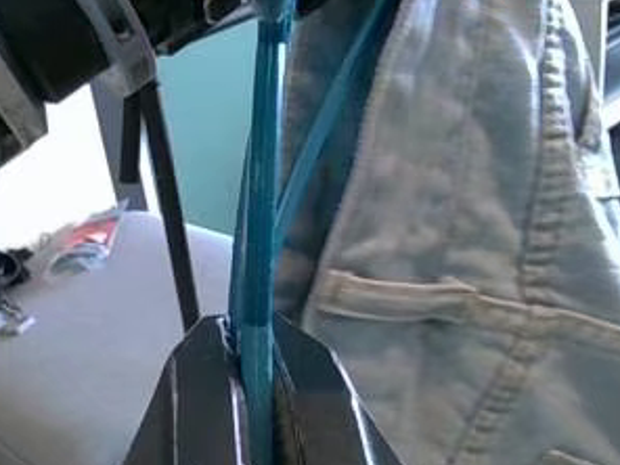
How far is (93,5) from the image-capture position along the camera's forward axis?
0.214 m

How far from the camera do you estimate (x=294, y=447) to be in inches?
3.06

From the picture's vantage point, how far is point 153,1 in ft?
0.771

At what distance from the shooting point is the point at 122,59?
0.229 m

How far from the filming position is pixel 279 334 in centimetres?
9.2
